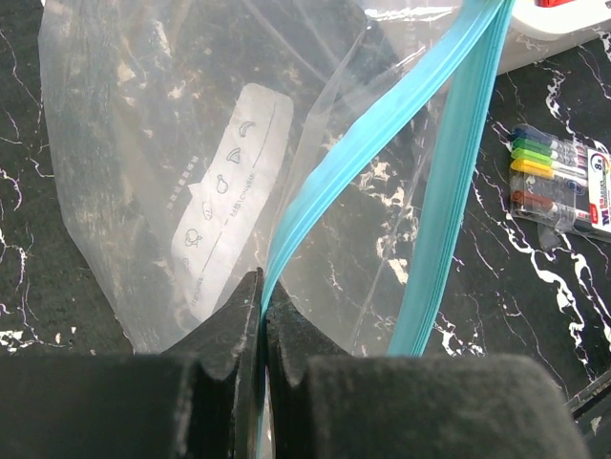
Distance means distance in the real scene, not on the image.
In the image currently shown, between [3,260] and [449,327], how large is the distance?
1.229 feet

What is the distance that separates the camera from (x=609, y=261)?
463 mm

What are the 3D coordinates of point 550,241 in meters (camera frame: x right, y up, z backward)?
(0.249, -0.012, -0.442)

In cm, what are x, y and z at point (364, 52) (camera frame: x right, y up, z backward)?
(5.8, 17.6, -41.8)

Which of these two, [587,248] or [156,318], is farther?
[587,248]

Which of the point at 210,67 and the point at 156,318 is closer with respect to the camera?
the point at 156,318

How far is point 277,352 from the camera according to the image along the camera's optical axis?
83mm

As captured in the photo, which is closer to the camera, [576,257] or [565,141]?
[576,257]

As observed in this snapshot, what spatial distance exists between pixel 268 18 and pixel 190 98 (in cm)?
12.1

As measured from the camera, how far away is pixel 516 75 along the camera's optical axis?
0.495 meters

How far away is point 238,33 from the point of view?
0.397m

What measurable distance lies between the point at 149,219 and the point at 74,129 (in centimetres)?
9.9

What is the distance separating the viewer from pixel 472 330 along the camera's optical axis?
392 mm

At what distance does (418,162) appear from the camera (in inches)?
16.60

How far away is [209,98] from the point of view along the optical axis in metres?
0.372

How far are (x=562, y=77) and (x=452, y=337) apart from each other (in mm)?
352

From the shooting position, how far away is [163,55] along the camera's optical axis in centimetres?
36.8
